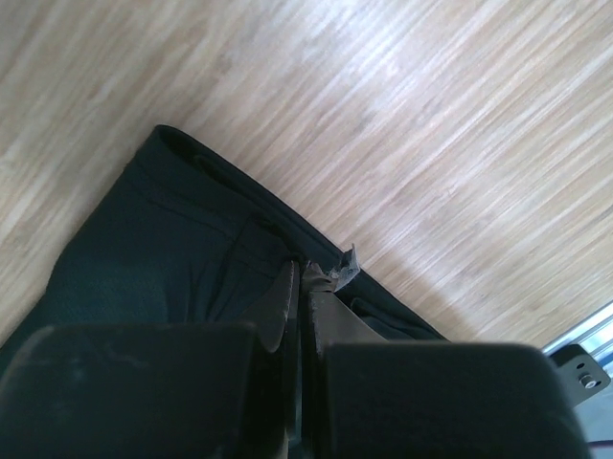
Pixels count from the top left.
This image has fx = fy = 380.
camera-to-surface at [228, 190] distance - 15 cm
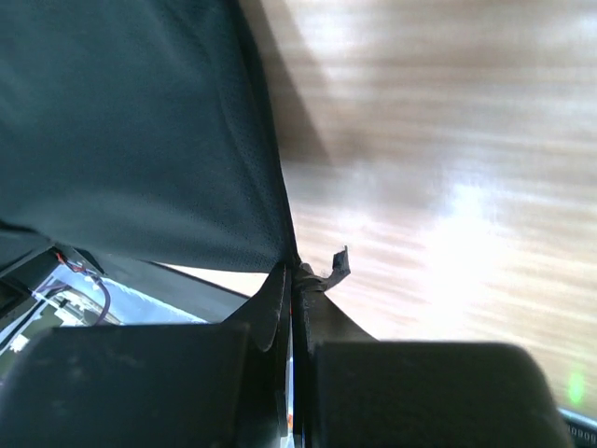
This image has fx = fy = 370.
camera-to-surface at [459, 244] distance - 15 cm
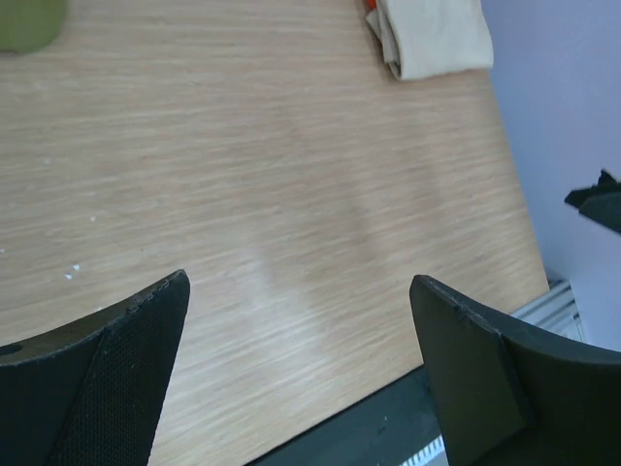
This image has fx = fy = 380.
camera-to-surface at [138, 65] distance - 44 cm
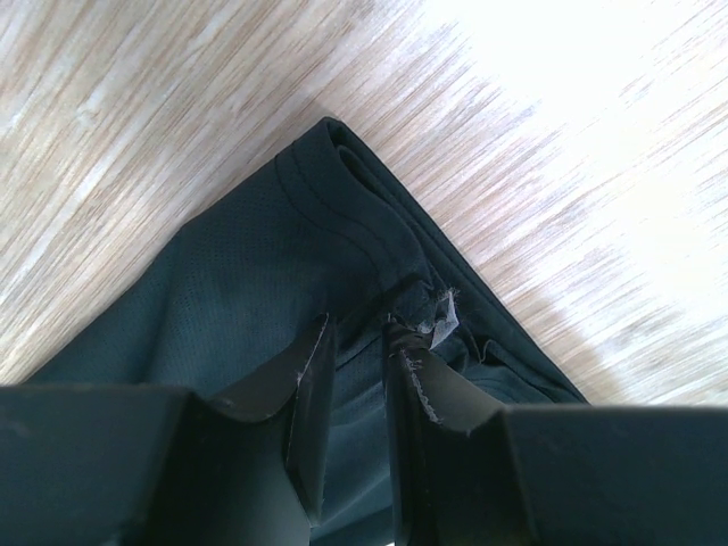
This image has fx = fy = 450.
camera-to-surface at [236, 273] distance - 15 cm
